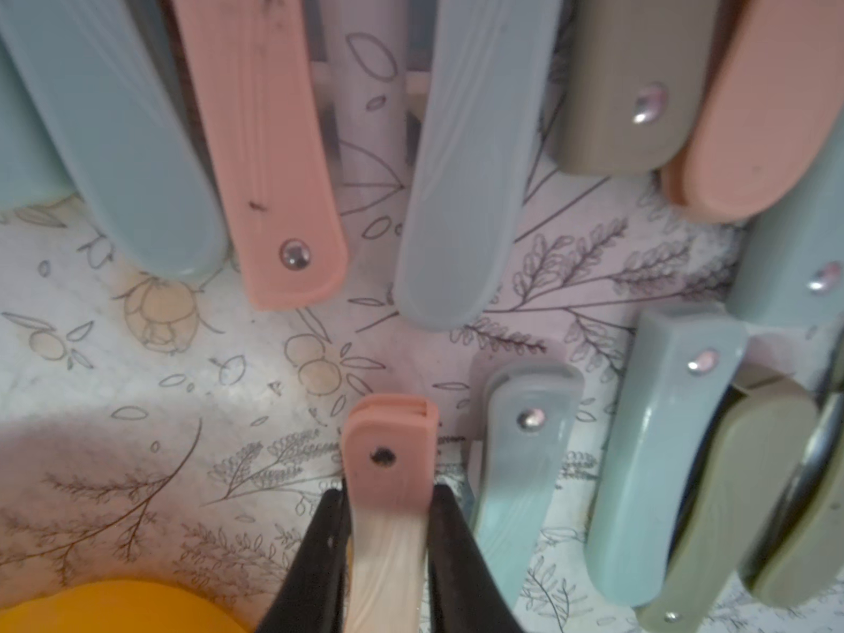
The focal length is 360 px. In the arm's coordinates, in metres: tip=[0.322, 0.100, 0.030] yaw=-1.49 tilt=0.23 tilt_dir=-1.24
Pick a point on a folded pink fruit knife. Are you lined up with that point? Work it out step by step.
Folded pink fruit knife: at (389, 458)
Spot straight below the gripper: (387, 516)
Offset right in the picture ≈ 0.000 m
Offset up in the picture ≈ 0.020 m
Picture right, in the arm's axes = (cos(yaw), sin(yaw)) = (cos(-1.49), sin(-1.49)) = (0.081, -0.997)
Picture up, in the arm's axes = (-sin(yaw), cos(yaw)) = (0.997, 0.081)
Move = offset right * picture right + offset up * picture up = 0.000 * (0.081, -0.997) + 0.020 * (0.997, 0.081) = (0.020, 0.002) m
Target = tip + move = (0.322, 0.100) + (0.020, 0.002) = (0.342, 0.102) m
Distance to move = sqrt(0.020^2 + 0.002^2) = 0.02010 m
Lined up (within 0.02 m)? 0.02010 >= 0.02, so no
